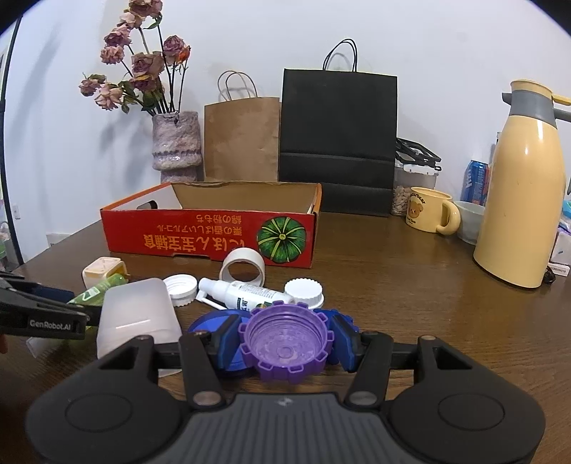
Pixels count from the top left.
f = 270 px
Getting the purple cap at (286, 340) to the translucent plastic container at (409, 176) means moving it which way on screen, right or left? right
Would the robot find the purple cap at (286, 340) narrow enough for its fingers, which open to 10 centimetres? yes
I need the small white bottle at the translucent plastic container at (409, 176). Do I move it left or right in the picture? right
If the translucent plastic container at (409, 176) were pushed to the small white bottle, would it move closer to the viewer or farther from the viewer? closer
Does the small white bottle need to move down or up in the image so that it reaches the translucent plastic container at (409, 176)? up
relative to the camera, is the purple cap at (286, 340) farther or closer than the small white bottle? closer
